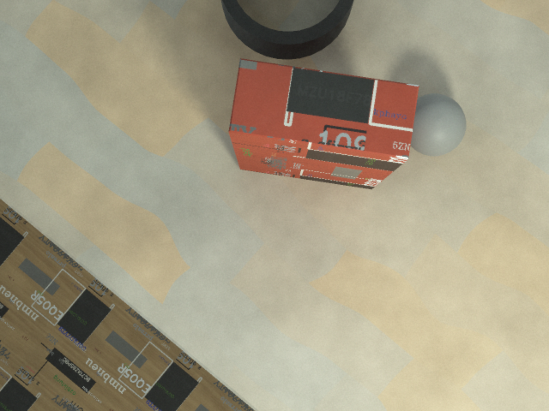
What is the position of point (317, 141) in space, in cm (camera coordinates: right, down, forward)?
(2.2, -3.3, 51.6)

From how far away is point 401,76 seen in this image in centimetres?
71.3

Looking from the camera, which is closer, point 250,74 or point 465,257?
point 250,74

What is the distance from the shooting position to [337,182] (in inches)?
27.40

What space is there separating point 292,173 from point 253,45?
95mm

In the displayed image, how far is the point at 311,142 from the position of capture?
1.694ft

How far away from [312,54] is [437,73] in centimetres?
8.9

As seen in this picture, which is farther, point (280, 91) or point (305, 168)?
point (305, 168)

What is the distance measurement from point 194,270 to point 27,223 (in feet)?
2.844

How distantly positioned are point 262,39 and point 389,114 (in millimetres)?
176

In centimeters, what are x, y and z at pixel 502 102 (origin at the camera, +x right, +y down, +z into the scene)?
(16.0, -7.3, 71.2)

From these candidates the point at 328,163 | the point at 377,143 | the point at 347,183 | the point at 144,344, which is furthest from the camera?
the point at 144,344

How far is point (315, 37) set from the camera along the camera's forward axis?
0.666 meters

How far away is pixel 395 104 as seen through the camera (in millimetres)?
518

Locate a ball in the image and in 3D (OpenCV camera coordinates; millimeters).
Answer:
(437, 125), at (108, -53, 668)

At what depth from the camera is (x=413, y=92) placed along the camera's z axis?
0.518 metres

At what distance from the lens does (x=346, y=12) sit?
66.7cm

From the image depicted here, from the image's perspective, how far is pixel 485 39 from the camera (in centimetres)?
71.5
